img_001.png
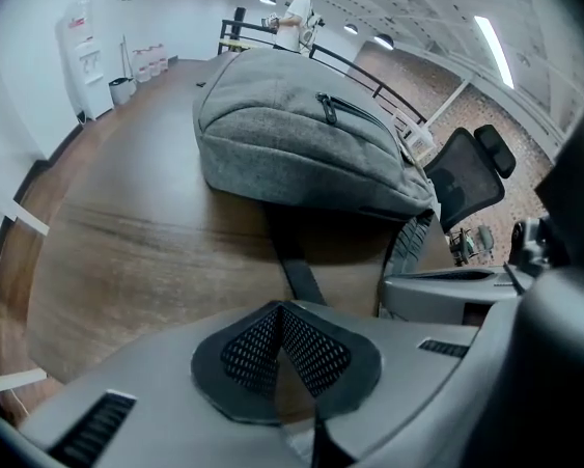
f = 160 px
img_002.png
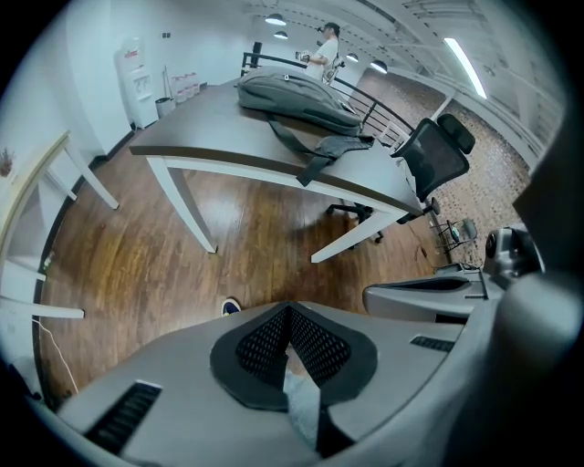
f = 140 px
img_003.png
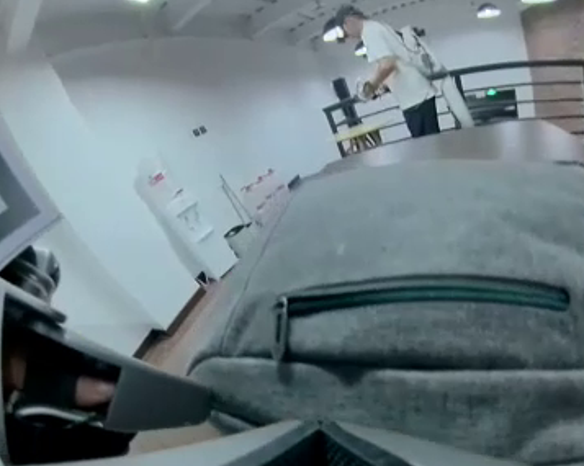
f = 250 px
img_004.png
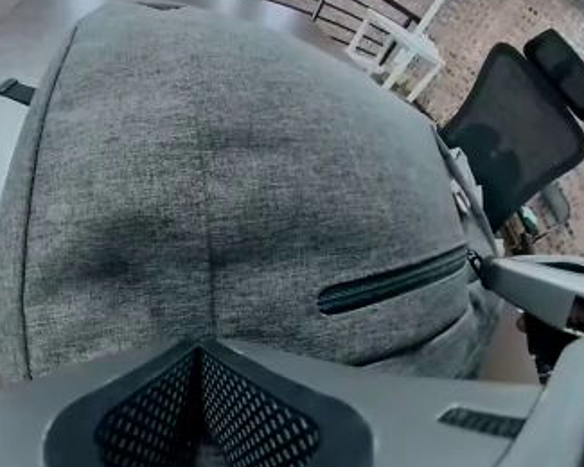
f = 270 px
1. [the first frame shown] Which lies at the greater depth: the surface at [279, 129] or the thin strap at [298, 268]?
thin strap at [298, 268]
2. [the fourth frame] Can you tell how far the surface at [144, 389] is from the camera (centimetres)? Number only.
6.6
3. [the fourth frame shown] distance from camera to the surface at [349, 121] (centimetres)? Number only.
13.8
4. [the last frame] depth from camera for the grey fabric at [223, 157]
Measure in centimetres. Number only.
9.7
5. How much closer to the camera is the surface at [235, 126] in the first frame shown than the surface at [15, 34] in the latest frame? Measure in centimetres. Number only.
7.3
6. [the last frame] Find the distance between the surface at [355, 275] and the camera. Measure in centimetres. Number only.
11.4
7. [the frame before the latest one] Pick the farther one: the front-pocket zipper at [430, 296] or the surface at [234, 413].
surface at [234, 413]
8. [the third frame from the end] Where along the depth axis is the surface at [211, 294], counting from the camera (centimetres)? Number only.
71.1
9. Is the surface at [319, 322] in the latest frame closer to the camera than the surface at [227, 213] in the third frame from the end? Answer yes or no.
Yes.
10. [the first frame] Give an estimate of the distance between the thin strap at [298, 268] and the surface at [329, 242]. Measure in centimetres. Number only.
6.0
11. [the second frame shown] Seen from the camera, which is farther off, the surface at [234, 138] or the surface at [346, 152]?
surface at [346, 152]
